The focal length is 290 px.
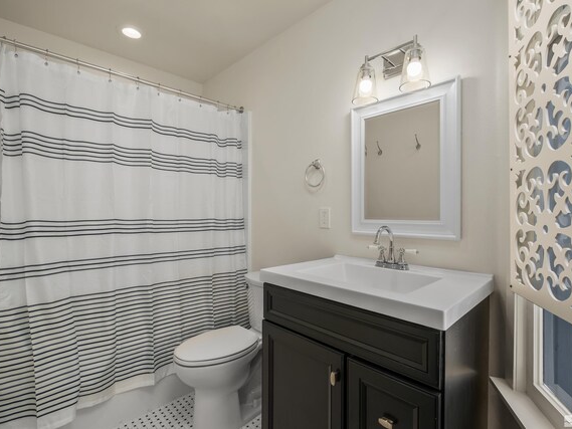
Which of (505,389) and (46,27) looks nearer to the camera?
(505,389)

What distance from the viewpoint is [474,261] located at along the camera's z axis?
1184mm

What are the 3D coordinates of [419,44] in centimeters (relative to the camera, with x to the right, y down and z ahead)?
(61, -77, 130)

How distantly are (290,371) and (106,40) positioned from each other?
257cm

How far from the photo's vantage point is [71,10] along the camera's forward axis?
1.86m

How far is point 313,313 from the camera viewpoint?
112 cm

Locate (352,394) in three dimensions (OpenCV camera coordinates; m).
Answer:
(0.23, 0.61, 0.98)

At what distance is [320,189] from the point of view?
179cm

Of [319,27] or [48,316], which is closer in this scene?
[48,316]

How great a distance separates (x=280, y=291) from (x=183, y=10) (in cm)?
181

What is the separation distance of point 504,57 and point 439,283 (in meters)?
0.90

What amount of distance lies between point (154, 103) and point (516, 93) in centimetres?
188

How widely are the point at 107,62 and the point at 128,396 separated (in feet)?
8.02

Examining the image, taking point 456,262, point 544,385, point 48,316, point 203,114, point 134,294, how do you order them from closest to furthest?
1. point 544,385
2. point 456,262
3. point 48,316
4. point 134,294
5. point 203,114

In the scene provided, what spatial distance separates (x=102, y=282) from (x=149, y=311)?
0.34 metres

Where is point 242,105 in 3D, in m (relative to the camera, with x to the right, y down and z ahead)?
(-0.35, -0.89, 2.39)

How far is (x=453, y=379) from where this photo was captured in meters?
0.87

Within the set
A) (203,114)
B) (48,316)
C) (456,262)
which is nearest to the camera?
(456,262)

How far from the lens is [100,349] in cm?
164

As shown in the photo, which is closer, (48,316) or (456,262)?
(456,262)

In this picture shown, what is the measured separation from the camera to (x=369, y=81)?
4.72 ft

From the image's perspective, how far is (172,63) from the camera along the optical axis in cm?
251

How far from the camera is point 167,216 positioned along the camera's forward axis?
6.33 feet
